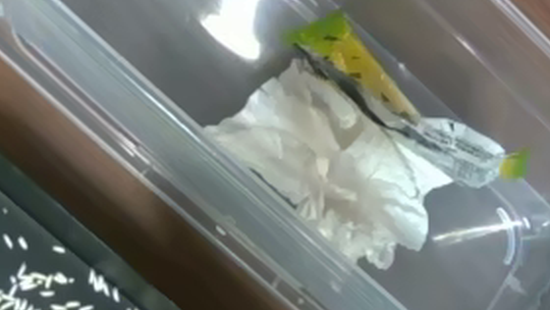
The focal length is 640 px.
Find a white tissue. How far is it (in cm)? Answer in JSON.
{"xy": [340, 167], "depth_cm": 29.7}
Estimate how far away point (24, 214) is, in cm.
29.2
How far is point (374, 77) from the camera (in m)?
0.320
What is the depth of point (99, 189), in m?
0.305
